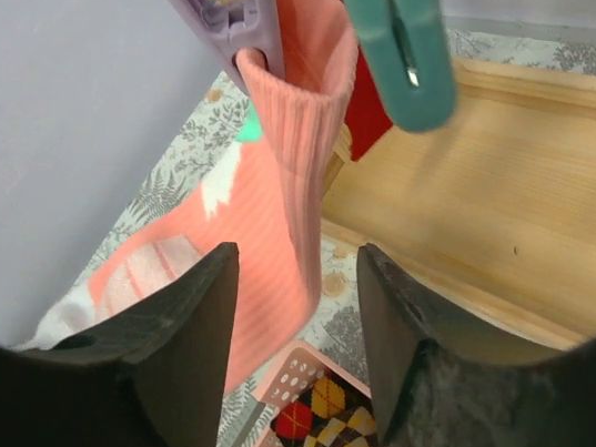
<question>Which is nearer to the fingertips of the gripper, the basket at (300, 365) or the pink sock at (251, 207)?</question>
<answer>pink sock</answer>
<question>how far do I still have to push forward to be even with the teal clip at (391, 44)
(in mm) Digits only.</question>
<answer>48</answer>
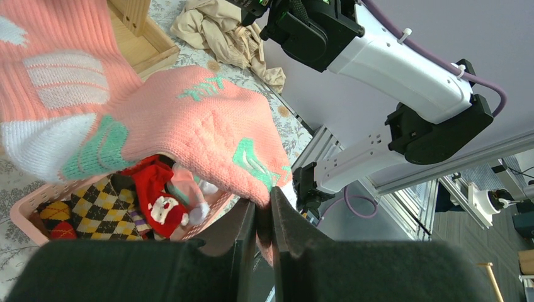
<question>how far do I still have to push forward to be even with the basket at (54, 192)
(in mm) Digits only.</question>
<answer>129</answer>
